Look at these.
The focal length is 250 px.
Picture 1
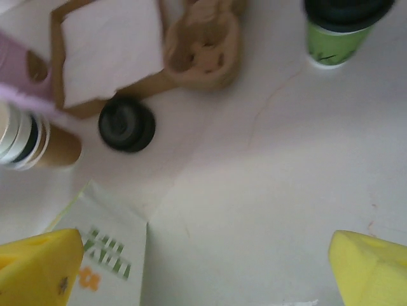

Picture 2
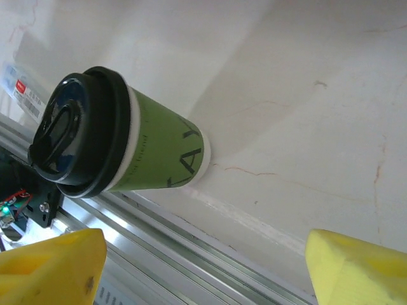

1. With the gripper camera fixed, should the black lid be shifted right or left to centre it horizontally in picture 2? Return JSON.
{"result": "right"}
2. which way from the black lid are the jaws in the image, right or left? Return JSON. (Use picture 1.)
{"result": "left"}
